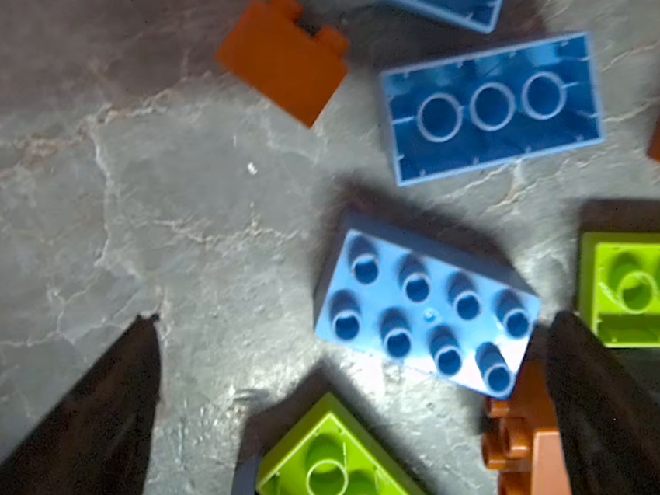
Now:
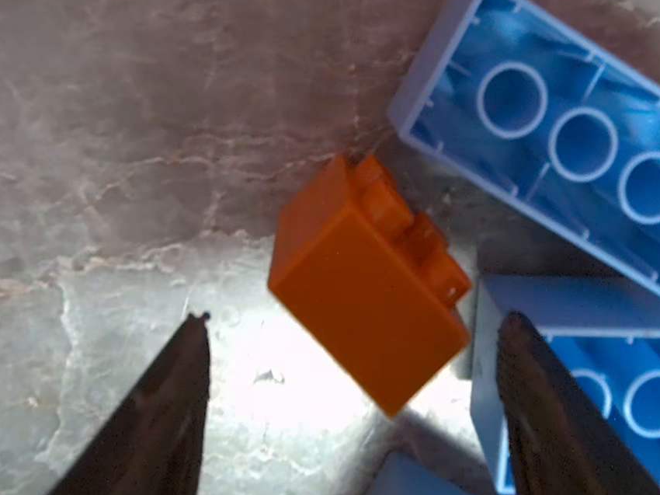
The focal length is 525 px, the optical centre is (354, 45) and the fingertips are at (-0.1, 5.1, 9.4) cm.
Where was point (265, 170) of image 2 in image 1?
[215, 26]
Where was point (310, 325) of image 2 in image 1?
[252, 81]
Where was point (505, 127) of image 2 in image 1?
out of view
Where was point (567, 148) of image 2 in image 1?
out of view
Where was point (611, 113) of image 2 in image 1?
out of view
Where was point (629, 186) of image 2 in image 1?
out of view
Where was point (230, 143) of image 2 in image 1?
[188, 13]
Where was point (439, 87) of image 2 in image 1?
out of view
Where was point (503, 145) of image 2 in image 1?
out of view
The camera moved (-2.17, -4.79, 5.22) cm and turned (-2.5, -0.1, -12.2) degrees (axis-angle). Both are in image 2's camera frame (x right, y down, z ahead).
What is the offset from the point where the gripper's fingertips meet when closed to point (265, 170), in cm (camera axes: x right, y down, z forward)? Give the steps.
Same point in image 1: (215, 26)
Lens distortion: small
With the camera's turn undone = (215, 26) rotated by (2.5, 0.1, 12.2) degrees = (225, -26)
Shift in y = -26 − 170 = -196 px
Pixels from centre = -26 − 45 = -71 px
Depth = (focal length × move down − pixels from centre × move ahead) ÷ shift = (525 × (-4.79) − (-71) × 5.22) ÷ (-196) = (-2514.75 − (-370.62)) ÷ (-196) = -2144.13 ÷ (-196) = 10.9 cm
Right of the camera ≈ -1.8 cm
Down from the camera ≈ 2.4 cm
From the fingertips = (right, down, depth) − fingertips = (-1.8, 2.4, 10.9) − (-0.1, 5.1, 9.4) = (-1.7, -2.7, 1.5) cm
Between the fingers? no
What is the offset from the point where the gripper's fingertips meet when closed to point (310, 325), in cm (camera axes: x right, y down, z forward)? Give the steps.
Same point in image 1: (252, 81)
Lens distortion: small
With the camera's turn undone = (252, 81) rotated by (2.5, 0.1, 12.2) degrees = (250, 36)
Shift in y = 36 − 325 = -289 px
Pixels from centre = 36 − 45 = -9 px
Depth = (focal length × move down − pixels from centre × move ahead) ÷ shift = (525 × (-4.79) − (-9) × 5.22) ÷ (-289) = (-2514.75 − (-46.98)) ÷ (-289) = -2467.77 ÷ (-289) = 8.5 cm
Right of the camera ≈ -0.7 cm
Down from the camera ≈ 4.2 cm
From the fingertips = (right, down, depth) − fingertips = (-0.7, 4.2, 8.5) − (-0.1, 5.1, 9.4) = (-0.6, -0.9, -0.9) cm
Between the fingers? maybe
